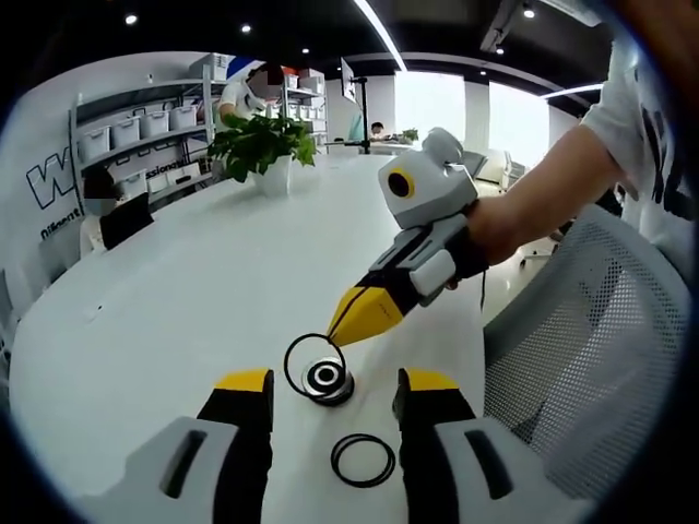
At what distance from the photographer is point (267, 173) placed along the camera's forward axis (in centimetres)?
69.2

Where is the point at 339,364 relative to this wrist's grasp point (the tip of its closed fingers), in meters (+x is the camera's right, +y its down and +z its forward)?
(-0.010, 0.033, 0.088)

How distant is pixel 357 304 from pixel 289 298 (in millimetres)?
158

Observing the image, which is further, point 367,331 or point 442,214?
point 442,214

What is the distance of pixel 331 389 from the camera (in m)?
0.166

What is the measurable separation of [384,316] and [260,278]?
23.7 cm

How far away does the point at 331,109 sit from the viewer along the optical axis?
4495 millimetres

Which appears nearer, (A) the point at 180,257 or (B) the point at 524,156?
(A) the point at 180,257

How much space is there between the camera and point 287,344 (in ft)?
0.748

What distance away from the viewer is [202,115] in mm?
1732

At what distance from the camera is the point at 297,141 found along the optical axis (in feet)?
2.135

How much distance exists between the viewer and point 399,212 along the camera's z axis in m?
0.210

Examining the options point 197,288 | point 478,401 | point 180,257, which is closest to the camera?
point 478,401

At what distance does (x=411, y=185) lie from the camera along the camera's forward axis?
0.179 metres

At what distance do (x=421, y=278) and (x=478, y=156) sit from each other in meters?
0.791

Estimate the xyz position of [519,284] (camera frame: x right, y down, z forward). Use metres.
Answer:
(1.385, 0.146, 1.473)

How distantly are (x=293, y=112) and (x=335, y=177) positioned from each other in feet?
9.902

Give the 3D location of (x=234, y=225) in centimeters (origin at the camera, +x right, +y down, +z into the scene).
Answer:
(-27.5, -10.0, 51.9)

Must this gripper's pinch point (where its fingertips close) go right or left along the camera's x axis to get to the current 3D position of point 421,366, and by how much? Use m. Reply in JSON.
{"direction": "right", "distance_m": 0.068}

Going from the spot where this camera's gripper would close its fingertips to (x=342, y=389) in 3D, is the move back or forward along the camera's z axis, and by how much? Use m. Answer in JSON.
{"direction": "forward", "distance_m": 0.051}

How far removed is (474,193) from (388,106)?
5.348 meters

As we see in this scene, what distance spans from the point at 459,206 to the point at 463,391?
0.163 meters

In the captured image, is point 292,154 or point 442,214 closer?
point 442,214

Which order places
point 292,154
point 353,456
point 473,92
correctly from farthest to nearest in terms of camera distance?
point 473,92 > point 292,154 > point 353,456

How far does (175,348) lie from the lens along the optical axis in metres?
0.210

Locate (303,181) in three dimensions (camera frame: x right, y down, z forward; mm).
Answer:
(-170, -333, 863)

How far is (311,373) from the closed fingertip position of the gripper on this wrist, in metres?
0.076
